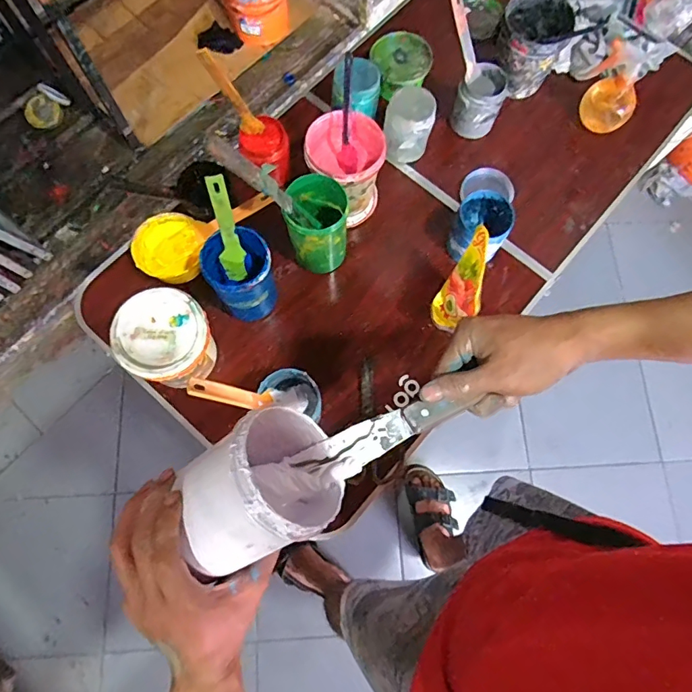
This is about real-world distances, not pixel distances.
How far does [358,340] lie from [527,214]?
1.697 feet

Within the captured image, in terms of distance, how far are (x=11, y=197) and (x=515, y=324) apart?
1771mm

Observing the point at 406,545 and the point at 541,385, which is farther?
the point at 406,545

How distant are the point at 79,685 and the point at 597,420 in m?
1.640

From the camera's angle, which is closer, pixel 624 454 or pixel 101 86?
pixel 101 86

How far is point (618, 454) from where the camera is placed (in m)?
1.476

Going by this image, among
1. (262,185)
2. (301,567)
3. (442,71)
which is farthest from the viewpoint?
(301,567)

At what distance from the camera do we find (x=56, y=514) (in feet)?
4.649

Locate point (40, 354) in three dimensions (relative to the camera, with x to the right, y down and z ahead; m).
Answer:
(-0.940, 0.026, 1.464)

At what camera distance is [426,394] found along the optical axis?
15.06 inches

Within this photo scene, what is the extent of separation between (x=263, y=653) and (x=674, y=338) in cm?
132.3

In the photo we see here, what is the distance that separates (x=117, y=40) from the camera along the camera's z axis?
5.861 feet

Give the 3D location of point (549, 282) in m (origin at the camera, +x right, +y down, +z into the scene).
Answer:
(0.355, -0.111, 0.832)

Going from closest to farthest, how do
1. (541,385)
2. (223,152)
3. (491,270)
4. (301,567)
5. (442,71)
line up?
(541,385), (223,152), (491,270), (442,71), (301,567)

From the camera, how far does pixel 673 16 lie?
1271 mm

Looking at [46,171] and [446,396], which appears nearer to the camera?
[446,396]

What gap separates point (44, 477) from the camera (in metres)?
1.439

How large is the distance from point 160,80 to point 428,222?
1285 mm

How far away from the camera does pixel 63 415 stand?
4.892 ft

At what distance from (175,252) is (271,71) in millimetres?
1274

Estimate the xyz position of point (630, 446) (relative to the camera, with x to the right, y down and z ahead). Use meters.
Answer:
(0.874, 0.309, 1.460)

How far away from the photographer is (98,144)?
64.77 inches

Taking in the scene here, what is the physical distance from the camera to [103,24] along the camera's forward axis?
5.746 feet
